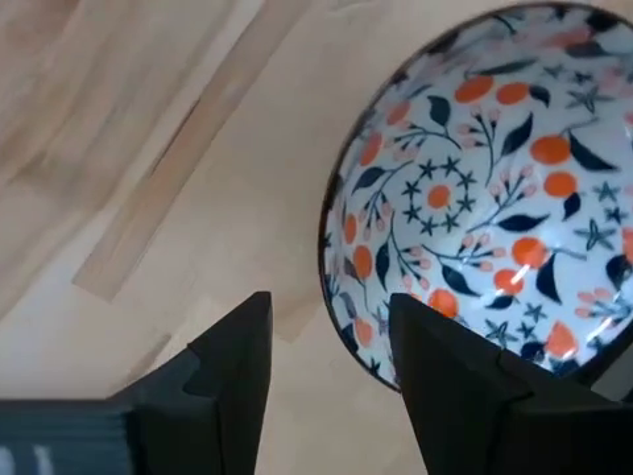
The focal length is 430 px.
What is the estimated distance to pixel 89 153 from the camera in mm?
142

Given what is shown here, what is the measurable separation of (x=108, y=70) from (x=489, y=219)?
5.70 inches

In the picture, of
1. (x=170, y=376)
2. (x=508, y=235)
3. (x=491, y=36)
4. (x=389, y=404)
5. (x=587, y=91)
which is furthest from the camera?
(x=389, y=404)

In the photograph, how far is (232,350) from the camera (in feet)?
0.23

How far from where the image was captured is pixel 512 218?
16.3 centimetres

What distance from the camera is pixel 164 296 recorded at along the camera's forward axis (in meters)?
0.17

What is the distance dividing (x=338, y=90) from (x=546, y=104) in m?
0.07

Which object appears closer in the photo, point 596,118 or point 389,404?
point 596,118

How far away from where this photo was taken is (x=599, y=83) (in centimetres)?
13.2

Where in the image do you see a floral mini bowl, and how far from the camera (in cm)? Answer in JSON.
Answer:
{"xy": [507, 198], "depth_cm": 16.2}

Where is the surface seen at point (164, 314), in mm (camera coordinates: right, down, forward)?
(-61, 31, 168)

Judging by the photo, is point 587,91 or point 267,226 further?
point 267,226

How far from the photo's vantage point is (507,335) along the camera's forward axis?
16.3 cm

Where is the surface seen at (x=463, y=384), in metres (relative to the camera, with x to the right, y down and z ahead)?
(0.024, 0.024, 0.071)

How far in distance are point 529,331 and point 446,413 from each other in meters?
0.10

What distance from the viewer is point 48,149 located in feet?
0.45

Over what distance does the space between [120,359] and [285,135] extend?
11.1cm

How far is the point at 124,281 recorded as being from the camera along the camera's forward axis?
0.523ft
